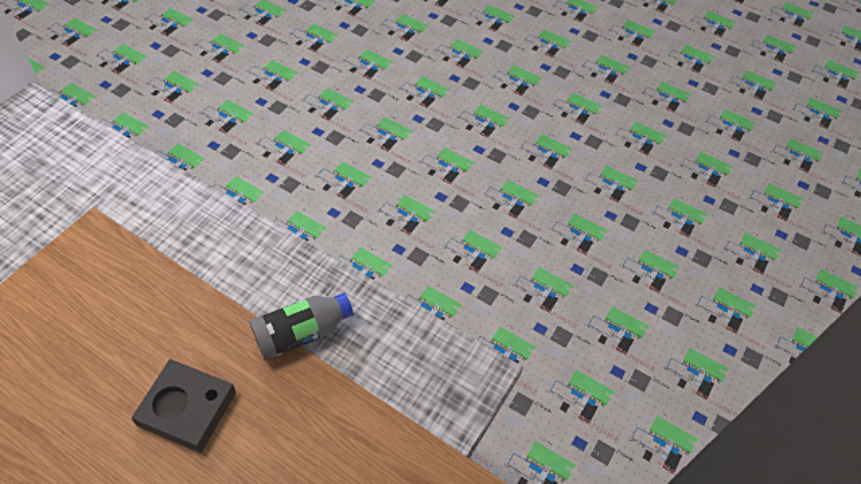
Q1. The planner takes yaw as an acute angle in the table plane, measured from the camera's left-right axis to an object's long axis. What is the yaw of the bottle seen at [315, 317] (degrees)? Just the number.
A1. 27

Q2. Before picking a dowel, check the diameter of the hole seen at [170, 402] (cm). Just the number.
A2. 3.9

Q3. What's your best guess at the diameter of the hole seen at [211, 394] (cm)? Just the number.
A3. 1.4

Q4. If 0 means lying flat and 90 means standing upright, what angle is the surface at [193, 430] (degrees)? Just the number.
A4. 0

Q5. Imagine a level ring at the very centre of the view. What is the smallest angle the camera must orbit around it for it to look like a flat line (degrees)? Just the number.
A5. 56

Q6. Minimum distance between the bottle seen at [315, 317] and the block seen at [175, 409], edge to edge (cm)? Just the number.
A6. 4.4

